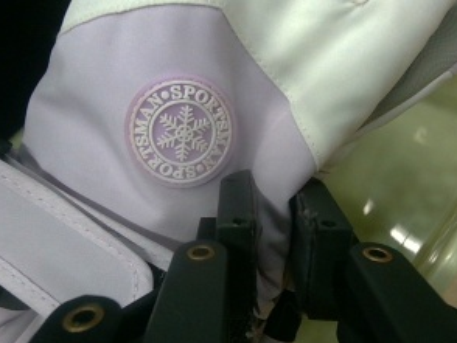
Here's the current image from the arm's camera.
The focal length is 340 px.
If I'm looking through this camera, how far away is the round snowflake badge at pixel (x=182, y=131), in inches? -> 3.6 inches.
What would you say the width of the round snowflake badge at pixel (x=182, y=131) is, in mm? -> I'd put it at 28 millimetres.
